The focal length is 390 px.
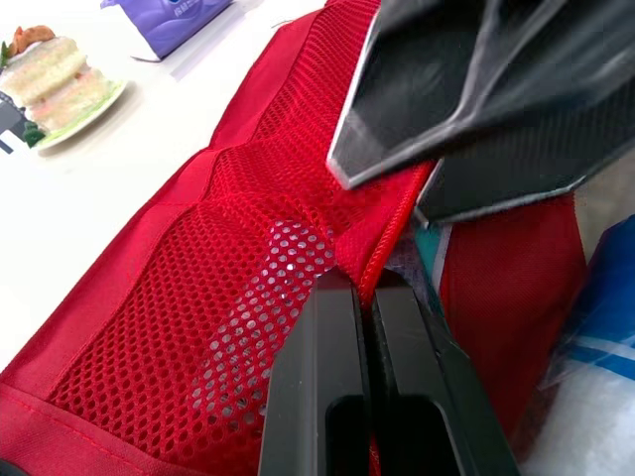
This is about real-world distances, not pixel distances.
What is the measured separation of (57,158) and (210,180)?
1.036 feet

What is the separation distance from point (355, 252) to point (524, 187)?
0.145 ft

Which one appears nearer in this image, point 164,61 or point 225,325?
point 225,325

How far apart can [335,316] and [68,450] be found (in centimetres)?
9.2

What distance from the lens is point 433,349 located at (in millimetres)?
63

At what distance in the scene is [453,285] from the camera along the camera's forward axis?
0.334ft

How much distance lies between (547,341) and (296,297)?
64mm

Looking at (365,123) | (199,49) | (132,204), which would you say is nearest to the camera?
(365,123)

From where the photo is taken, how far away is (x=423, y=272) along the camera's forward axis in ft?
0.337

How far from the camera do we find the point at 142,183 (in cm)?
26.4

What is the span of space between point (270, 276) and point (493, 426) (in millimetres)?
74

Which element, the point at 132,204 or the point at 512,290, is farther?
the point at 132,204

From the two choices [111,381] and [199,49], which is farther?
[199,49]

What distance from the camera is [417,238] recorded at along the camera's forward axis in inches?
4.20

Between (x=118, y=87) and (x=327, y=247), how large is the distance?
426mm

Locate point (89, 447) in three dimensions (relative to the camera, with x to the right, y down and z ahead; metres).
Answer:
(-0.061, 0.056, 0.101)

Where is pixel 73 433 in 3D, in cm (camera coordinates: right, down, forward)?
(-6.9, 5.5, 10.7)

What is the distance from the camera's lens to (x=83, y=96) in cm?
41.0

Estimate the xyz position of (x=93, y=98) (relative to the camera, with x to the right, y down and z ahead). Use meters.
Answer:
(-0.244, -0.149, 0.415)

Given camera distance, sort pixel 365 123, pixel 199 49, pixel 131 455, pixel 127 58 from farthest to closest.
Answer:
pixel 127 58
pixel 199 49
pixel 131 455
pixel 365 123

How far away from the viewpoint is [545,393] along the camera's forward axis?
0.087m

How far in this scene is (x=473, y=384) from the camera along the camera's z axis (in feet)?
0.193

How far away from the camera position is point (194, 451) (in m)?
0.088
